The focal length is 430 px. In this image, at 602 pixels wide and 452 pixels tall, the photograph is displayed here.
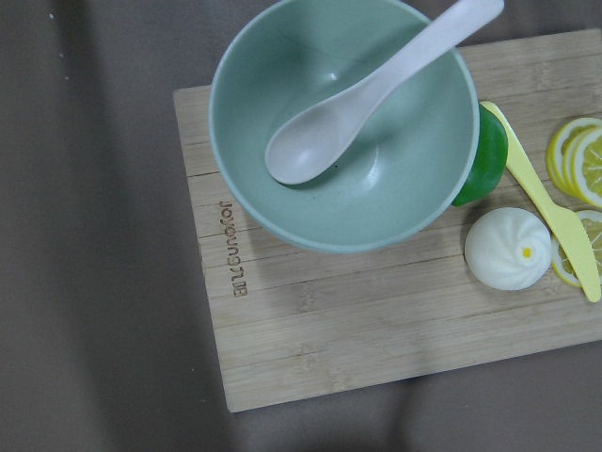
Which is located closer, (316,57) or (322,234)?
(322,234)

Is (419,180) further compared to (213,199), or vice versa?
(213,199)

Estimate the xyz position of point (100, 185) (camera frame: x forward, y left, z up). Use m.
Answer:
(0.324, 0.150, 0.029)

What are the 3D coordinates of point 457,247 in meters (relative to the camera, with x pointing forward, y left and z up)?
(0.326, -0.116, -0.017)

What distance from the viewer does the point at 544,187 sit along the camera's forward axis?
0.321 metres

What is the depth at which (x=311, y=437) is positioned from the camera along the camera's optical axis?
336mm

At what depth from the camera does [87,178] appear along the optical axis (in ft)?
1.059

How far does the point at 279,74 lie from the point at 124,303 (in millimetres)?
203

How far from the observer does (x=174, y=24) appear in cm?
32.6

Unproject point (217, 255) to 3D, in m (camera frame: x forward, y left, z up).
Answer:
(0.314, 0.061, -0.022)

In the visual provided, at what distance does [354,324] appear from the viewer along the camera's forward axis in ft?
1.055

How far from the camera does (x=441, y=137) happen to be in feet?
0.787

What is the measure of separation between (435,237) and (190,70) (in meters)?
0.223

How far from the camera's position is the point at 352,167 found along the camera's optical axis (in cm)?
26.4

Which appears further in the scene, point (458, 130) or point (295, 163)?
point (295, 163)

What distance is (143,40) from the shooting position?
1.066 ft

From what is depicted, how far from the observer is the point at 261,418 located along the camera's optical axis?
33.3 cm

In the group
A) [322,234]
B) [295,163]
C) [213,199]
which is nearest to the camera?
[322,234]

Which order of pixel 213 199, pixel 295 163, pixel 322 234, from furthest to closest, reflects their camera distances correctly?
1. pixel 213 199
2. pixel 295 163
3. pixel 322 234

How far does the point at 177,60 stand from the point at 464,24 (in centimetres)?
21.0

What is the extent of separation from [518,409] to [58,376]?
1.170 feet

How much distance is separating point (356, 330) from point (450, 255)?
0.294 ft

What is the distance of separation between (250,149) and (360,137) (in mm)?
68
